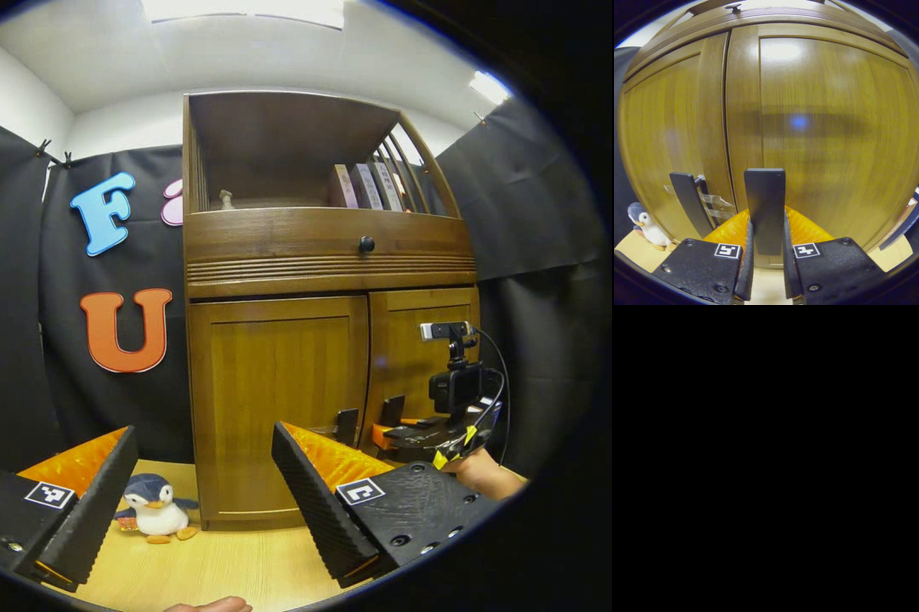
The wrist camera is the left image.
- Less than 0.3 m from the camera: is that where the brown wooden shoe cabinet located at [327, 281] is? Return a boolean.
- false
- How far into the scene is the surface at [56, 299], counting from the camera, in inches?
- roughly 22.3 in
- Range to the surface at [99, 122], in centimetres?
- roughly 89.9 cm
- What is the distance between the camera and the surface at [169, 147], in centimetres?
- roughly 79.0 cm
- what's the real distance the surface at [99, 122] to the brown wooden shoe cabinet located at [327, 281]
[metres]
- roughly 1.719 m
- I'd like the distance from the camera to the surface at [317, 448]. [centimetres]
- roughly 11.9 cm
